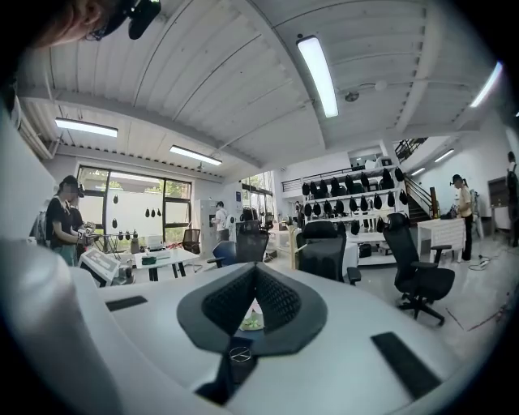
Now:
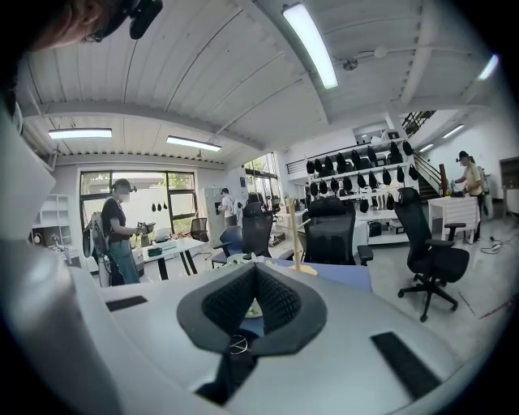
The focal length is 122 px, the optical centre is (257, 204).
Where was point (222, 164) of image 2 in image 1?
[220, 178]
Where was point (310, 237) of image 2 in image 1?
[303, 258]
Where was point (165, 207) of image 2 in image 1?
[159, 213]
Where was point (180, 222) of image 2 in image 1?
[171, 230]
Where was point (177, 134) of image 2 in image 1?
[181, 144]
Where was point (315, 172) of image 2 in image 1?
[310, 193]
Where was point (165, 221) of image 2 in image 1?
[157, 228]
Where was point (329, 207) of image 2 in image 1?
[322, 229]
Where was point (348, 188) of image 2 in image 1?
[340, 210]
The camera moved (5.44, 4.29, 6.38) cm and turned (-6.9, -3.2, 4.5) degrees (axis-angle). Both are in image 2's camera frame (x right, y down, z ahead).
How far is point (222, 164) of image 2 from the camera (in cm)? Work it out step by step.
Match in image 1: (220, 178)
Lens distortion: small
Without the rotation = (220, 178) rotated by (6.9, 3.2, -4.5) degrees = (224, 166)
Disparity in x = 224 - 222 = 2 px, too small to triangulate
Estimated depth ≈ 447.3 cm
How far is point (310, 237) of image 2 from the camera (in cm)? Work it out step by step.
Match in image 1: (303, 258)
Lens distortion: small
Without the rotation = (303, 258) rotated by (6.9, 3.2, -4.5) degrees = (312, 238)
Disparity in x = 312 - 310 = 2 px, too small to triangulate
Estimated depth ≈ 115.7 cm
